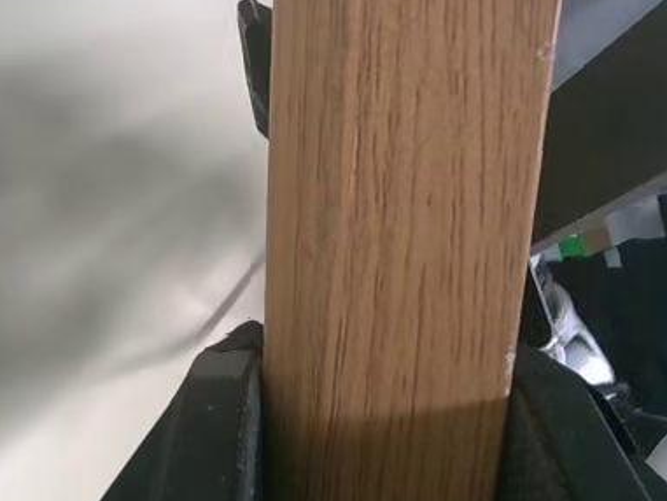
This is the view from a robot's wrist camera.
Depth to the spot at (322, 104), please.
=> roughly 7.2 centimeters
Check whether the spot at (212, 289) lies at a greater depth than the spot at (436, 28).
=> yes
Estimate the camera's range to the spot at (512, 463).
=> roughly 7.5 centimeters
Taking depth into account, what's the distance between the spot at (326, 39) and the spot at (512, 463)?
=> roughly 4.9 centimeters
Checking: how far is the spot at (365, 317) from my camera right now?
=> roughly 7.3 centimeters
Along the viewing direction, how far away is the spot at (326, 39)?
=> roughly 7.1 centimeters
